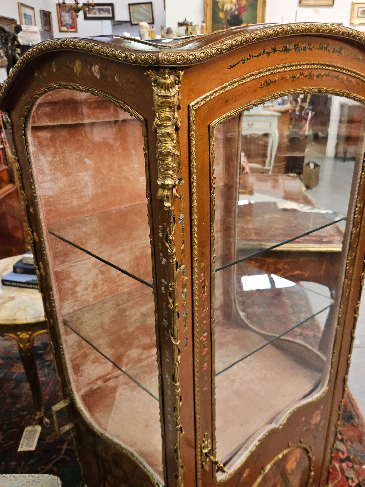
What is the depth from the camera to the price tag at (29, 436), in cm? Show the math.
Opposite edges: (34, 425), (25, 451)
Physical size across the line of sight ~ 13.2 cm
Apparent size = sqrt((34 - 25)**2 + (451 - 425)**2) = 28 px
Focal length ~ 410 px
Depth = focal length * physical size / apparent size = 410 * 13.2 / 28 = 193.3 cm
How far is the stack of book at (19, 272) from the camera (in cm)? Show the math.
Opposite edges: (30, 251), (30, 288)
Physical size across the line of sight ~ 18.5 cm
Apparent size = 288 - 251 = 37 px
Depth = focal length * physical size / apparent size = 410 * 18.5 / 37 = 205.0 cm
